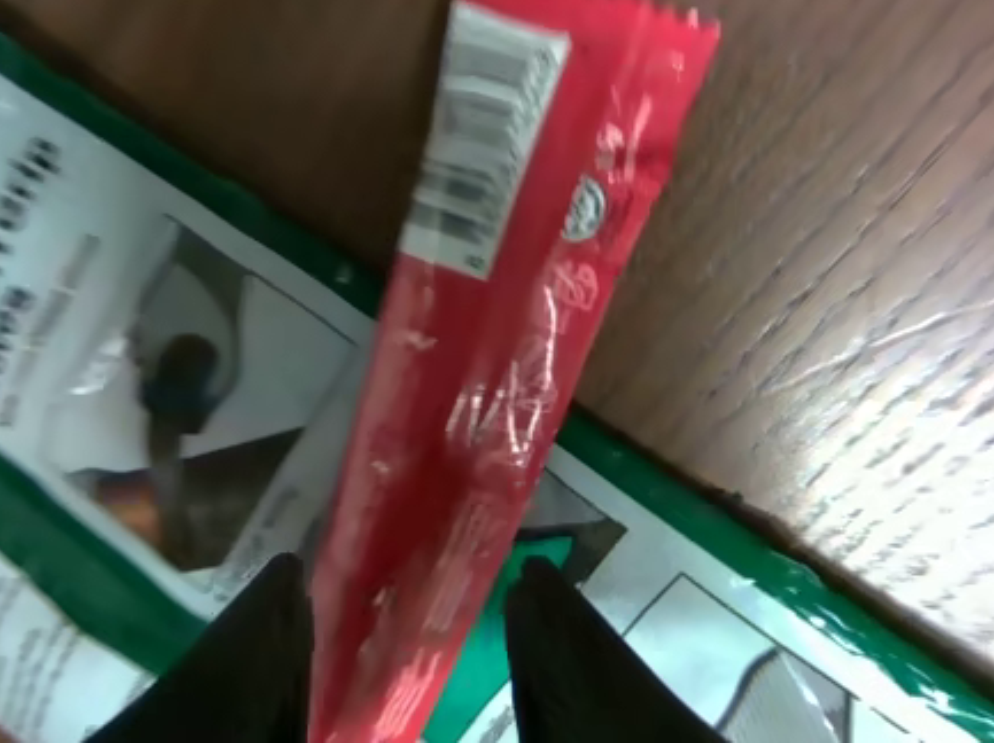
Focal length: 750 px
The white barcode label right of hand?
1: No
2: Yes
2
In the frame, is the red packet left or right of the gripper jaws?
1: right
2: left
1
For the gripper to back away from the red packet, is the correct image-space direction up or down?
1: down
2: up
1
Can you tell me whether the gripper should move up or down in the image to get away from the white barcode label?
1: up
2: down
2
